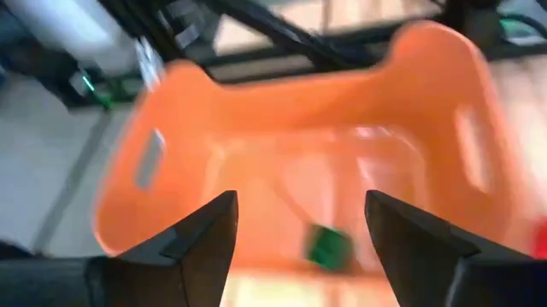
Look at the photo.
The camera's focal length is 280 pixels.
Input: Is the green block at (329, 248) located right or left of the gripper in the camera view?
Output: Right
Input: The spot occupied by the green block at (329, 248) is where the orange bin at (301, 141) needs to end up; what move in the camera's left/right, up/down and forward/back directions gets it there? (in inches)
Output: 0.8 inches to the right; 4.0 inches down; 2.7 inches back
